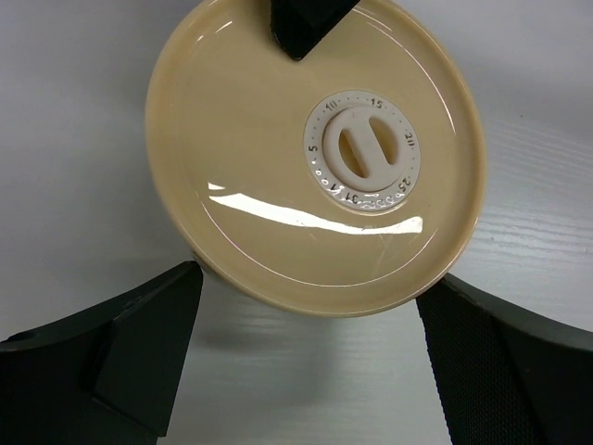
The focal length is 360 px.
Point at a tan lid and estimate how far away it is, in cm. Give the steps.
Pixel: (244, 120)
Endpoints: (149, 158), (485, 158)
Apparent size = 485 - 149 = 336 px
True size ≈ 11.3 cm
Depth = focal length · true size / apparent size = 360 · 11.3 / 336 = 12.1 cm
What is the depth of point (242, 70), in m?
0.118
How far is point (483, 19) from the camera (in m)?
0.241
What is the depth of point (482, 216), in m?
0.213
